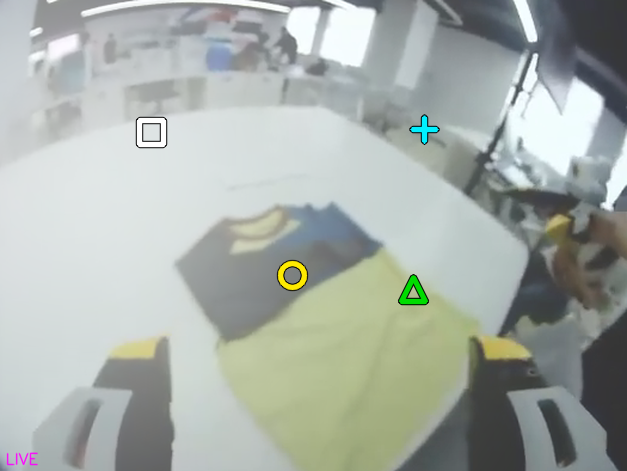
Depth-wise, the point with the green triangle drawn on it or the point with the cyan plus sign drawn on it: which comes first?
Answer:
point with the green triangle drawn on it
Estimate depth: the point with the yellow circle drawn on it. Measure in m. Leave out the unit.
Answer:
0.38
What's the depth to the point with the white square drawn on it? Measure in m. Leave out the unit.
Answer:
0.67
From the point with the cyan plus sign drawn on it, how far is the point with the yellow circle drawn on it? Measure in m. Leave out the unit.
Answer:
5.31
